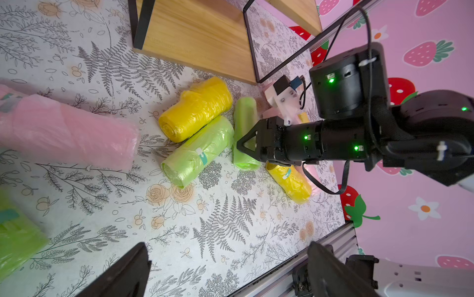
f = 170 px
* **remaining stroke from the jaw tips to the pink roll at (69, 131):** 9.9 cm
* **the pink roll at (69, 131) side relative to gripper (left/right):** left
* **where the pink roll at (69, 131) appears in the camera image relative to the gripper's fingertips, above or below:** above
